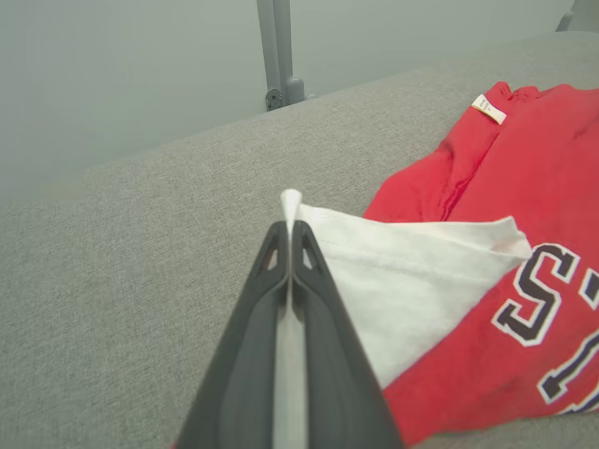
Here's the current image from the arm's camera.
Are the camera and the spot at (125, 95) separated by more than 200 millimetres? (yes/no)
Yes
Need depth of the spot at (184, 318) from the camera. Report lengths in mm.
179 millimetres
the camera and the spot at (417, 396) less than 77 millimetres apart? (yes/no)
No
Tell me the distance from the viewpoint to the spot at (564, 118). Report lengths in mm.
239 millimetres
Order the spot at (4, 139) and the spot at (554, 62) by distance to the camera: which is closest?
The spot at (554, 62)
